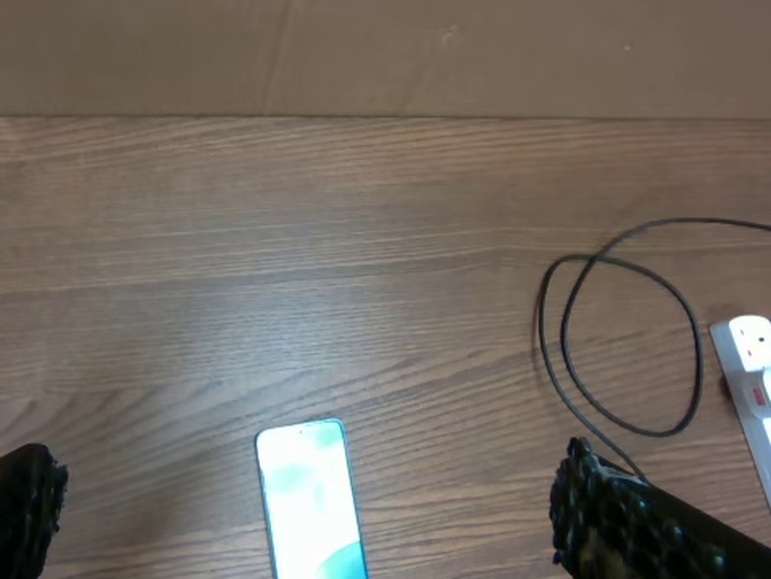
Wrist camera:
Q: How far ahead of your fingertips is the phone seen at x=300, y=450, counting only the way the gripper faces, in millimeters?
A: 267
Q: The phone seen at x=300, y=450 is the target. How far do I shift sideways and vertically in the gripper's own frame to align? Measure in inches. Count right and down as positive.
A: (-0.5, 9.6)
